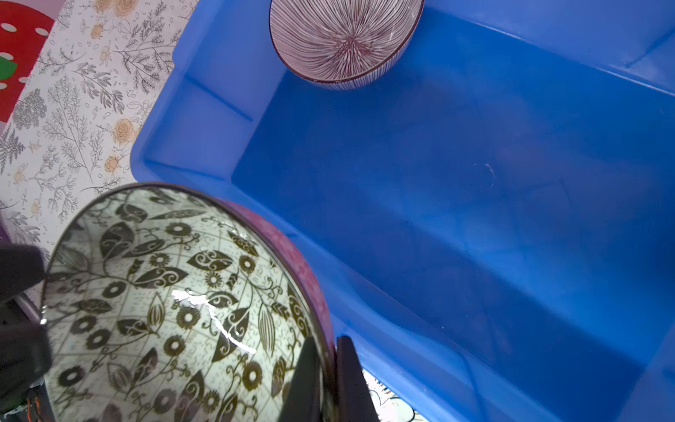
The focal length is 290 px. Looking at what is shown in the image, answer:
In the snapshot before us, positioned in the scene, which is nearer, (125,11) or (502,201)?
(502,201)

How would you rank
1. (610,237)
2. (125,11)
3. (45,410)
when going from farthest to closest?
(125,11) → (45,410) → (610,237)

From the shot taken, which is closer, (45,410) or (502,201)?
(502,201)

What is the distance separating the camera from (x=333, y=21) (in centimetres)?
23.8

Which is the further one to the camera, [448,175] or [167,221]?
[448,175]

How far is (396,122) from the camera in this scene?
24.1 centimetres

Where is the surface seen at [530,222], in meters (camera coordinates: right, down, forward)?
(0.139, 0.007, 0.213)

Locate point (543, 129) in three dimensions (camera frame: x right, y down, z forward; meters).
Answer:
(0.152, -0.057, 0.214)

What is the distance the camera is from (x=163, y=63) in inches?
12.51

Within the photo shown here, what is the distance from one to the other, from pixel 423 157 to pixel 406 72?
2.82 inches

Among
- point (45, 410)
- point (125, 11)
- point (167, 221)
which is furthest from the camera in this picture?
point (125, 11)

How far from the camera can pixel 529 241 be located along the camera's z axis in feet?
0.698

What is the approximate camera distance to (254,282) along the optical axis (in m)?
0.141

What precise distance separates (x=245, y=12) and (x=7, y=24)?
45.5cm

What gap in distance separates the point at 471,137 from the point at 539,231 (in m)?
0.080

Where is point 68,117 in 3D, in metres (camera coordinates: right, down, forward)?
(-0.347, -0.113, 0.352)

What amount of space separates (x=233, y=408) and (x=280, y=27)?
0.755ft

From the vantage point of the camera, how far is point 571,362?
204 millimetres

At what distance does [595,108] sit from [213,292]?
27.4 cm

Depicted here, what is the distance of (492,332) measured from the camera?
216 mm

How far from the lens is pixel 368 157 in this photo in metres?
0.246

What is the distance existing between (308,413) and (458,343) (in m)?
0.188

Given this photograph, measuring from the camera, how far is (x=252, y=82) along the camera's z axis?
0.789 ft
